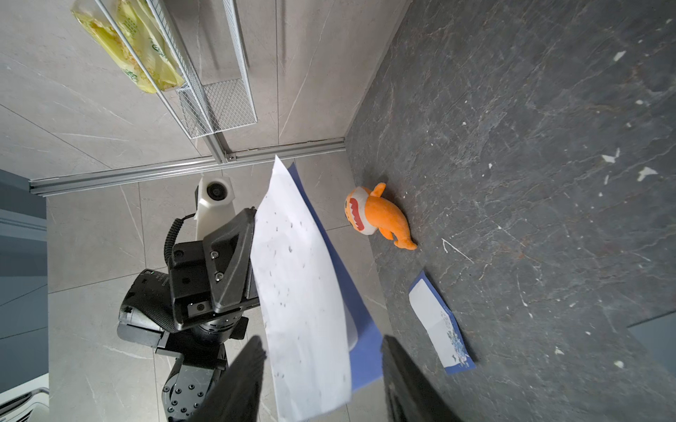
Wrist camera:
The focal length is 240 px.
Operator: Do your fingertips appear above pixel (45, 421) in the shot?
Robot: yes
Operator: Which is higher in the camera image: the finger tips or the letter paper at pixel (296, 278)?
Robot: the letter paper at pixel (296, 278)
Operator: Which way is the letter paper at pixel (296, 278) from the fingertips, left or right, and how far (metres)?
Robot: left: 0.017 m
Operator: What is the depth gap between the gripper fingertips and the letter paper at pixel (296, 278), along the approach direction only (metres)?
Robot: about 0.038 m
